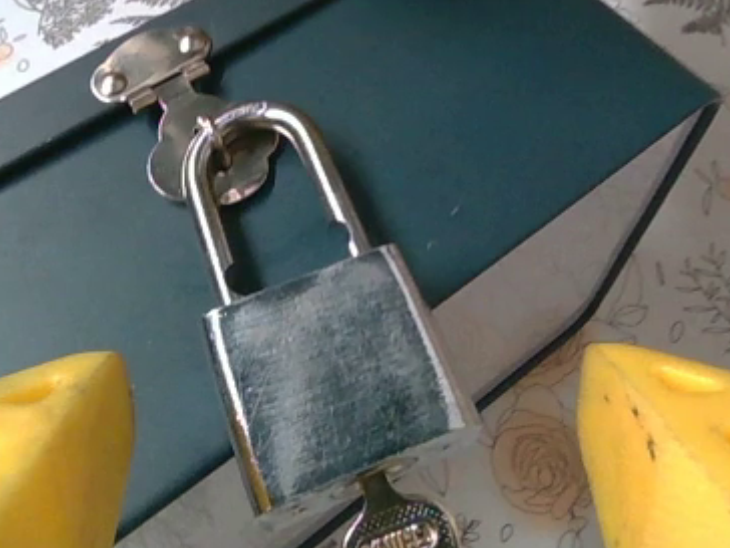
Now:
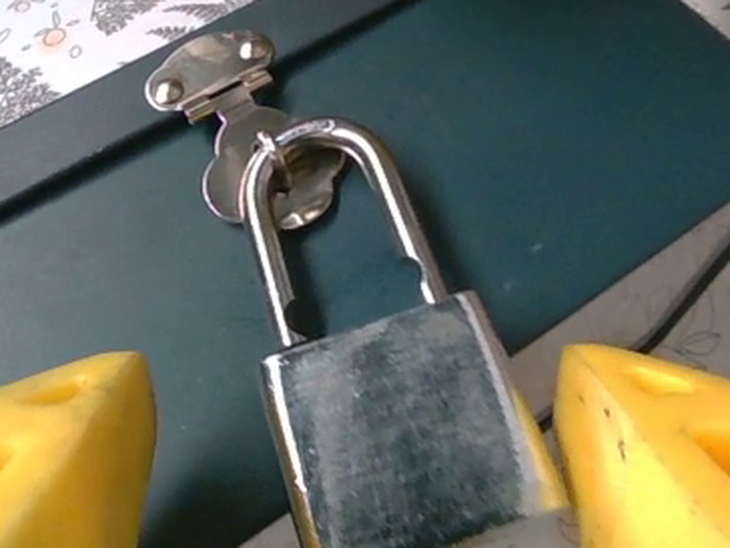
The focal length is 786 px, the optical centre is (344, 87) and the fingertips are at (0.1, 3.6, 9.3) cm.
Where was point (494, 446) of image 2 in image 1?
[413, 376]
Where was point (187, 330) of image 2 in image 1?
[136, 300]
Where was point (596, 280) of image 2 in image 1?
[509, 238]
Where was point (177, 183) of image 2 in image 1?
[123, 168]
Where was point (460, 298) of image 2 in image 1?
[382, 250]
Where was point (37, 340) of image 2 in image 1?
out of view
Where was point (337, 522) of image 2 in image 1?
[274, 449]
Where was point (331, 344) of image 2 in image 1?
[266, 295]
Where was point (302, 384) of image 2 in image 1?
[240, 332]
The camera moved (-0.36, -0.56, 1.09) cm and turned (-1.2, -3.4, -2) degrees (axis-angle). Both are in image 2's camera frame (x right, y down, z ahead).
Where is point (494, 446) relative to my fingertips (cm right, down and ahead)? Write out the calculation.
Match in image 1: (413, 376)
Lens distortion: small
Without the rotation = (413, 376) rotated by (1.2, 3.4, 2) degrees = (450, 362)
Parallax in y = 362 - 446 = -84 px
Pixels from centre = 362 - 87 = 275 px
Depth = (focal length × move down - pixels from centre × move ahead) / parallax = (786 × (-0.56) - 275 × 1.09) / (-84) = (-440.16 - 299.75) / (-84) = -739.91 / (-84) = 8.8 cm
Right of the camera = (x - centre x) × depth / focal length = (494 - 344) × 8.8 / 786 = 1.7 cm
Down from the camera = (y - centre y) × depth / focal length = (446 - 87) × 8.8 / 786 = 4.0 cm
From the fingertips = (right, down, depth) - fingertips = (1.7, 4.0, 8.8) - (0.1, 3.6, 9.3) = (1.6, 0.4, -0.5) cm
Between the fingers? yes
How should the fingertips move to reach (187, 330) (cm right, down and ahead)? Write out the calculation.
Match in image 1: (136, 300)
Lens distortion: small
Without the rotation = (136, 300) rotated by (1.2, 3.4, 2) degrees = (179, 273)
Parallax in y = 273 - 330 = -57 px
Pixels from centre = 273 - 87 = 186 px
Depth = (focal length × move down - pixels from centre × move ahead) / parallax = (786 × (-0.56) - 186 × 1.09) / (-57) = (-440.16 - 202.74) / (-57) = -642.9 / (-57) = 11.3 cm
Right of the camera = (x - centre x) × depth / focal length = (187 - 344) × 11.3 / 786 = -2.3 cm
Down from the camera = (y - centre y) × depth / focal length = (330 - 87) × 11.3 / 786 = 3.5 cm
From the fingertips = (right, down, depth) - fingertips = (-2.3, 3.5, 11.3) - (0.1, 3.6, 9.3) = (-2.4, -0.1, 2.0) cm
Between the fingers? no
